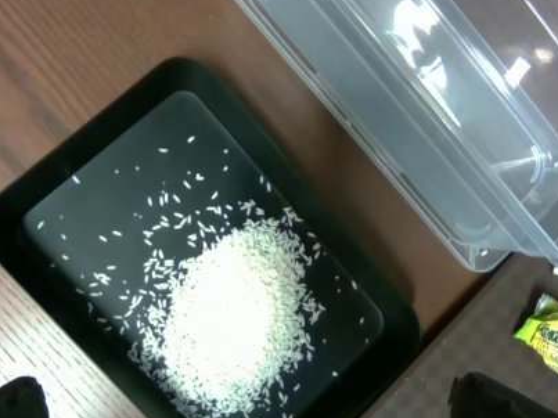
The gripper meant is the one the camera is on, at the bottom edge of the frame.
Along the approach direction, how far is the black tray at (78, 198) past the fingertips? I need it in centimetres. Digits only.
23.5

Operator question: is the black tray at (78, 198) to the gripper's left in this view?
yes

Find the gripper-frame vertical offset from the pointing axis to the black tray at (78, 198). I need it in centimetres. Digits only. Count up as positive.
-4.4

